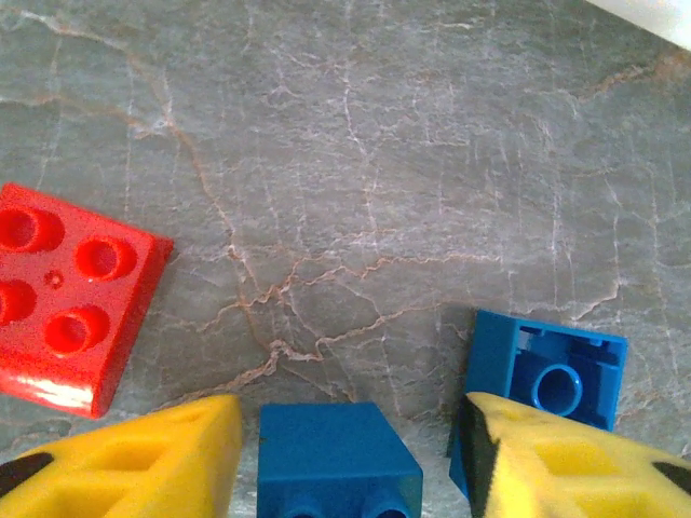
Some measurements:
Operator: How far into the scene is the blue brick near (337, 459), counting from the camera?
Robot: approx. 8.4 centimeters
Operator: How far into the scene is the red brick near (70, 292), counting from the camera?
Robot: approx. 8.7 centimeters
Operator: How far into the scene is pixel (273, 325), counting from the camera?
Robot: approx. 11.4 centimeters
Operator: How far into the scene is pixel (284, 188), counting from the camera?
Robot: approx. 11.4 centimeters
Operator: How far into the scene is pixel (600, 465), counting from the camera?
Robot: approx. 6.5 centimeters
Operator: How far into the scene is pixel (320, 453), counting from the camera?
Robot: approx. 8.6 centimeters
